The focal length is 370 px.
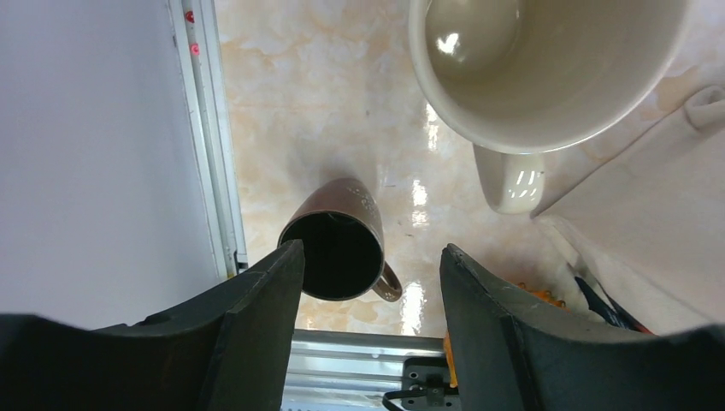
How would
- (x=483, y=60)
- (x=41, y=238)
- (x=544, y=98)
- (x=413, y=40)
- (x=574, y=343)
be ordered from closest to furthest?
(x=574, y=343) < (x=413, y=40) < (x=544, y=98) < (x=41, y=238) < (x=483, y=60)

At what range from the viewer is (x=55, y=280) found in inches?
8.03

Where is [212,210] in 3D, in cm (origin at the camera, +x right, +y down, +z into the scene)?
(-15.6, 0.5, 36.8)

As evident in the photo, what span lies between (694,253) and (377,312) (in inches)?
9.62

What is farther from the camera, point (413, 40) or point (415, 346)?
point (415, 346)

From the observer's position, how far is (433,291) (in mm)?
343

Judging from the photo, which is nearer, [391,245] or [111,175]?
[111,175]

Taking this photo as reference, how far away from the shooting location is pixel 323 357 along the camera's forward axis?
387 mm

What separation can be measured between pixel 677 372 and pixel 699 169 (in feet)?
0.848

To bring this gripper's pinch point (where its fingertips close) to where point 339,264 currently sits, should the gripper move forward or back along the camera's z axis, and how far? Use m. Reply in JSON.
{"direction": "forward", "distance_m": 0.118}

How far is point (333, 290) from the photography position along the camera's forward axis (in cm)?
24.8

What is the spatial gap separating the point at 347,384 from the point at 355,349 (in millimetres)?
51

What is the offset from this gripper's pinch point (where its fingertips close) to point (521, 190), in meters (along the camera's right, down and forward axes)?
(0.069, -0.026, 0.016)

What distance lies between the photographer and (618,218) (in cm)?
24.6

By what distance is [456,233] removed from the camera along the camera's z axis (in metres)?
0.315

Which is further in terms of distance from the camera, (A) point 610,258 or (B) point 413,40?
(A) point 610,258

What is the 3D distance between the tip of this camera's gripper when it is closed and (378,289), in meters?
0.108

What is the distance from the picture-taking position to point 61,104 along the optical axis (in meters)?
0.202

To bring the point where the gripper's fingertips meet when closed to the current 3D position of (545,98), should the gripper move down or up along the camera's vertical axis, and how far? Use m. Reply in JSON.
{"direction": "up", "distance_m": 0.067}

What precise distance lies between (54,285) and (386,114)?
231mm

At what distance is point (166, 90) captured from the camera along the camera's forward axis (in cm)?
30.2

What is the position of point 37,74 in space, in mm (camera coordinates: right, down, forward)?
(-170, -67, 188)

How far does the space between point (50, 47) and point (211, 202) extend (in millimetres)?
189

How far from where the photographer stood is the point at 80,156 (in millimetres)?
217

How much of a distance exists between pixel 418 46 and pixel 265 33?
0.551 feet

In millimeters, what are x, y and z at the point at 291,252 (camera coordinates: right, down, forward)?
(-27, 16, 130)

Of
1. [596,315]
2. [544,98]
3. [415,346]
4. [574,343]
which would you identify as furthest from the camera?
[415,346]
